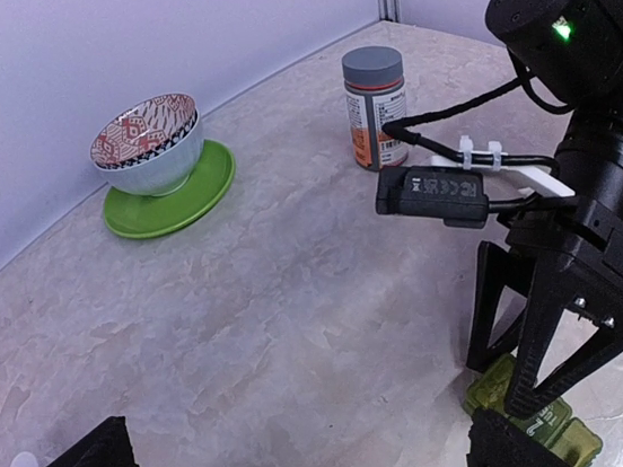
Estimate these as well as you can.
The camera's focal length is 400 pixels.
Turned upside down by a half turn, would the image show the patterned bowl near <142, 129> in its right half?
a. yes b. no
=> a
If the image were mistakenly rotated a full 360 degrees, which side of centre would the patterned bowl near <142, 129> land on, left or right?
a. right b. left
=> b
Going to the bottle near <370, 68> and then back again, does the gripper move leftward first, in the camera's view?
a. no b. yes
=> a
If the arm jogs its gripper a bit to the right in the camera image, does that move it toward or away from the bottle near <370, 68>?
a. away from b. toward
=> b
